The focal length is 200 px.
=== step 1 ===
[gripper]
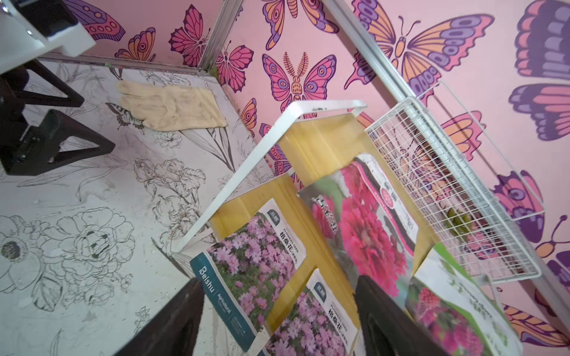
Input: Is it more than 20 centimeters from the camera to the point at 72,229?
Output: Yes.
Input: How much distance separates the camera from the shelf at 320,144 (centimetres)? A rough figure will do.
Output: 20 centimeters from the camera.
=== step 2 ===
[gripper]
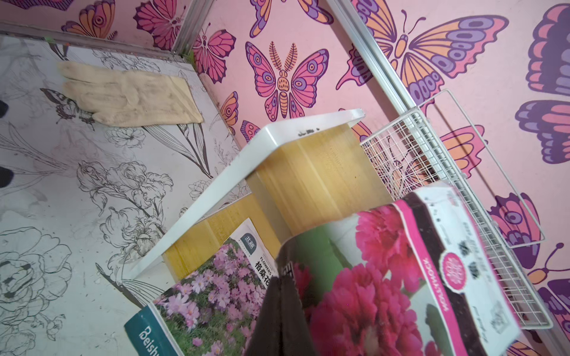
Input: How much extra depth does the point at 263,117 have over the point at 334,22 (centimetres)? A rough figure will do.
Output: Estimated 15 centimeters.
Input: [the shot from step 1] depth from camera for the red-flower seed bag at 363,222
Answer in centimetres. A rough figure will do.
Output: Roughly 17 centimeters from the viewpoint.
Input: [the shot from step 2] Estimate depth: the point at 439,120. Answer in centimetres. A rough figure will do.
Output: About 36 centimeters.
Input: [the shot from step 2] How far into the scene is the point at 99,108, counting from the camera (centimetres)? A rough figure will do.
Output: Estimated at 37 centimeters.
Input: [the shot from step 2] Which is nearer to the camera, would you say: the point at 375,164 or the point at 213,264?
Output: The closer one is the point at 213,264.
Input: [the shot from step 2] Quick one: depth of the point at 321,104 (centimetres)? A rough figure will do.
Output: It's about 46 centimeters away.
